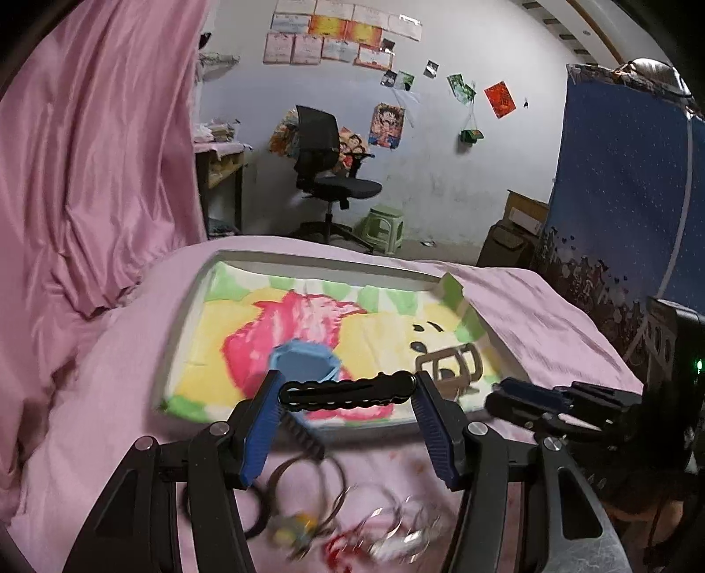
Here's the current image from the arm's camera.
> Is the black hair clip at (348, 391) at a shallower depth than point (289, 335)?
Yes
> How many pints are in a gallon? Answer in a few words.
Eight pints
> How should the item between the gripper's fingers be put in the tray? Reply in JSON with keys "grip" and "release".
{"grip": "hold it gently but firmly so it doesn't slip", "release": "lower it into a clear spot, then open the fingers slowly"}
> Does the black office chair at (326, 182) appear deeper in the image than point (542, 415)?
Yes
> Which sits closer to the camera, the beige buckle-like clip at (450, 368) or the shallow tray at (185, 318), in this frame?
I'd say the shallow tray.
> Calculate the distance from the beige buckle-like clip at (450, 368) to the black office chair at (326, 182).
approx 1462 millimeters
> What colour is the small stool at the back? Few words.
Pale green
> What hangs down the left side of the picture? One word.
Curtain
